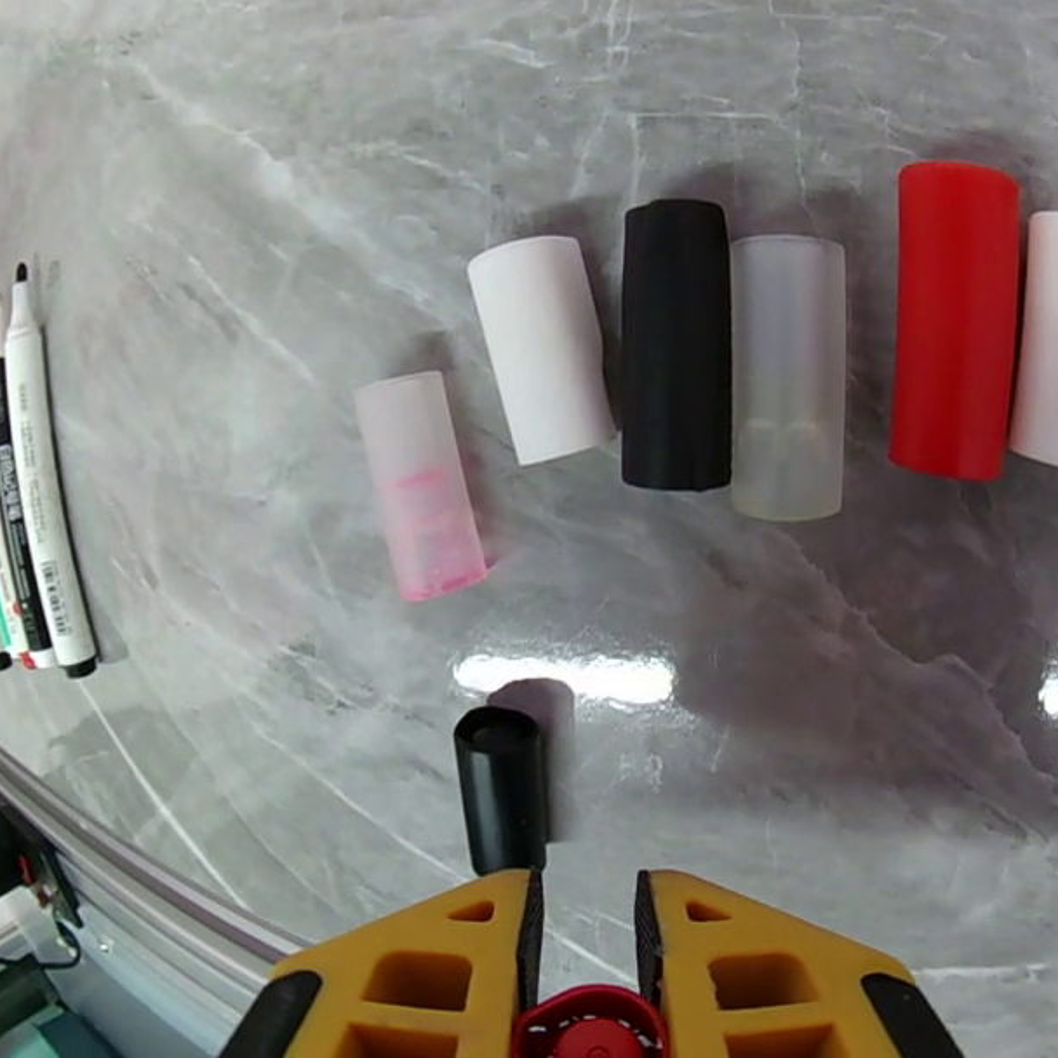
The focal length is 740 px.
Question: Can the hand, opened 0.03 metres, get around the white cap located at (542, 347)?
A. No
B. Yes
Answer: B.

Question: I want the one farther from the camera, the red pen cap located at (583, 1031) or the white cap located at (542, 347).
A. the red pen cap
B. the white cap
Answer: B.

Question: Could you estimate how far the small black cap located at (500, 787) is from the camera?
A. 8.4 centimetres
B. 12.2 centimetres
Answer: B.

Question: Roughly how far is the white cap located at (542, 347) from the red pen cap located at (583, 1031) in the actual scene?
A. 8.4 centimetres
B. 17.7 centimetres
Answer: A.

